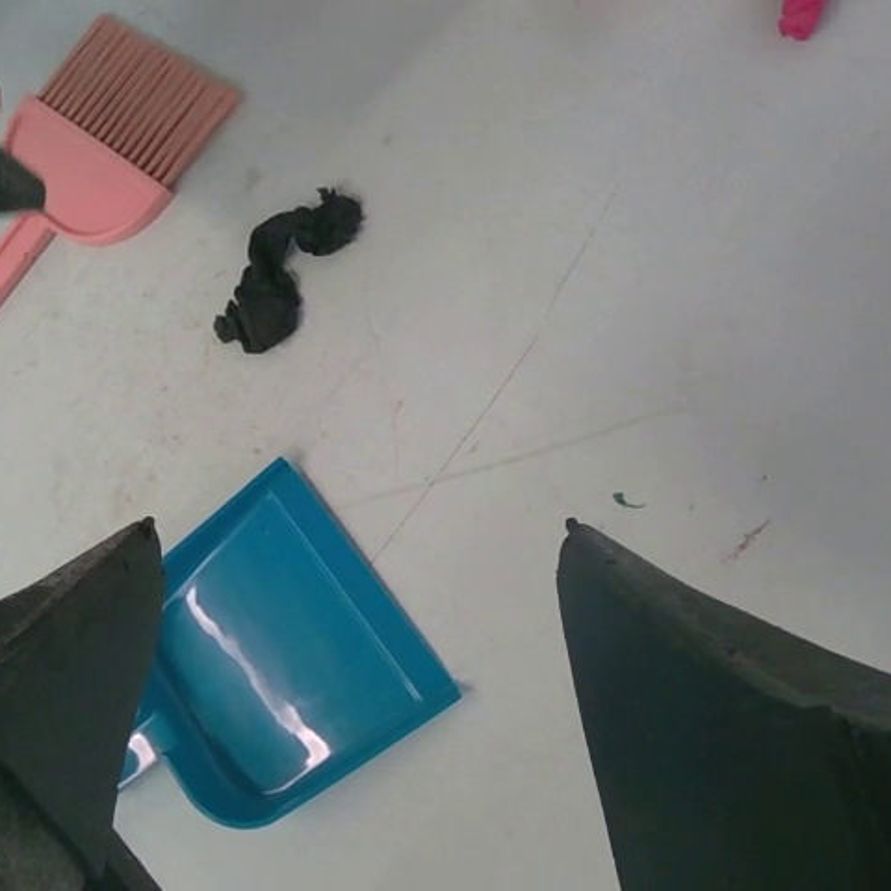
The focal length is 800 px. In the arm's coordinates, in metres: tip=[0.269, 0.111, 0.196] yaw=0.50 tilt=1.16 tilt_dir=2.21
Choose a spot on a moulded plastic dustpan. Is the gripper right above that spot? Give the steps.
Moulded plastic dustpan: at (297, 678)
Spot straight below the gripper: (497, 596)
Gap right in the picture ≈ -0.085 m
Gap up in the picture ≈ -0.033 m
Picture right, in the arm's axes = (cos(yaw), sin(yaw)) = (cos(0.50), sin(0.50)) = (0.878, 0.479)
Picture up, in the arm's axes = (-sin(yaw), cos(yaw)) = (-0.479, 0.878)
Move = gap right × picture right + gap up × picture up = -0.085 × (0.878, 0.479) + (-0.033) × (-0.479, 0.878) = (-0.059, -0.070) m
New position = tip + move = (0.269, 0.111) + (-0.059, -0.070) = (0.210, 0.041) m
Length of the move = √((-0.059)² + (-0.070)²) = 0.092 m
Lined up (within 0.02 m)? 0.092 ≥ 0.02, so no
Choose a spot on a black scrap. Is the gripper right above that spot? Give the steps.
Black scrap: at (258, 320)
Spot straight below the gripper: (497, 596)
Gap right in the picture ≈ -0.102 m
Gap up in the picture ≈ 0.125 m
Picture right, in the arm's axes = (cos(yaw), sin(yaw)) = (cos(0.50), sin(0.50)) = (0.878, 0.479)
Picture up, in the arm's axes = (-sin(yaw), cos(yaw)) = (-0.479, 0.878)
Move = gap right × picture right + gap up × picture up = -0.102 × (0.878, 0.479) + 0.125 × (-0.479, 0.878) = (-0.149, 0.061) m
New position = tip + move = (0.269, 0.111) + (-0.149, 0.061) = (0.120, 0.172) m
Length of the move = √((-0.149)² + 0.061²) = 0.161 m
Lined up (within 0.02 m)? 0.161 ≥ 0.02, so no
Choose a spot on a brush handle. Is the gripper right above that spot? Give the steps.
Brush handle: at (28, 236)
Spot straight below the gripper: (497, 596)
Gap right in the picture ≈ -0.245 m
Gap up in the picture ≈ 0.194 m
Picture right, in the arm's axes = (cos(yaw), sin(yaw)) = (cos(0.50), sin(0.50)) = (0.878, 0.479)
Picture up, in the arm's axes = (-sin(yaw), cos(yaw)) = (-0.479, 0.878)
Move = gap right × picture right + gap up × picture up = -0.245 × (0.878, 0.479) + 0.194 × (-0.479, 0.878) = (-0.308, 0.053) m
New position = tip + move = (0.269, 0.111) + (-0.308, 0.053) = (-0.039, 0.164) m
Length of the move = √((-0.308)² + 0.053²) = 0.313 m
Lined up (within 0.02 m)? 0.313 ≥ 0.02, so no
